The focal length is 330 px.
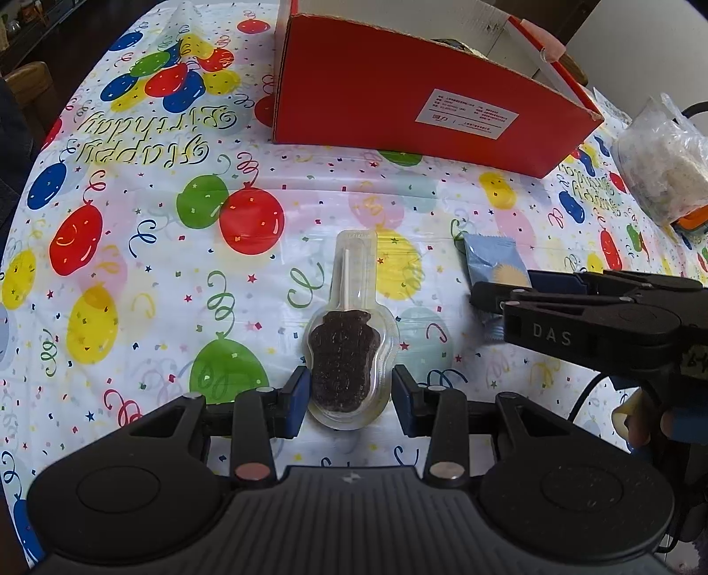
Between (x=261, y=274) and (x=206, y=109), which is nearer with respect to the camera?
(x=261, y=274)

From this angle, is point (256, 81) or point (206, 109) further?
point (256, 81)

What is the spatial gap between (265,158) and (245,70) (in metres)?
0.128

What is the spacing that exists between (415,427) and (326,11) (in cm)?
40.4

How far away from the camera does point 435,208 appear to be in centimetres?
24.2

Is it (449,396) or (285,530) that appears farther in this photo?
(449,396)

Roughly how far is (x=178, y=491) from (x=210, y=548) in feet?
0.051

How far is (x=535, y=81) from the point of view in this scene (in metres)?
0.173

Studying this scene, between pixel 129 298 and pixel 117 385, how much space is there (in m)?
0.051

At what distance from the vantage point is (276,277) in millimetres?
191

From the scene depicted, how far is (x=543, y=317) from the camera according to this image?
0.401 feet

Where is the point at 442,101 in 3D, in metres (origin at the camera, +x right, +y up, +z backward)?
(0.065, 0.137, -0.201)

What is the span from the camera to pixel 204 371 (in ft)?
0.535

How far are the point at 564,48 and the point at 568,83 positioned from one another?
0.700 m

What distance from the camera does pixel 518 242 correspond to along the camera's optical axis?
0.836 feet

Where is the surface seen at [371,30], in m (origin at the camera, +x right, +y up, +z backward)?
(0.011, 0.148, -0.142)

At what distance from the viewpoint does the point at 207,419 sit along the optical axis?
8.7 centimetres

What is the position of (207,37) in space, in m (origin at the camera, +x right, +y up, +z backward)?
(-0.163, 0.294, -0.267)

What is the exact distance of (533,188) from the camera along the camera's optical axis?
0.290 meters

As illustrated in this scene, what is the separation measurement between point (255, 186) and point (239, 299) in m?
0.081

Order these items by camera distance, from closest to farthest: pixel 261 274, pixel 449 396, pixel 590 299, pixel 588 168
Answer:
pixel 449 396, pixel 590 299, pixel 261 274, pixel 588 168

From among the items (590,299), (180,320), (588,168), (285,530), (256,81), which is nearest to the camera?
(285,530)

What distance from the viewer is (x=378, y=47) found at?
0.507 ft
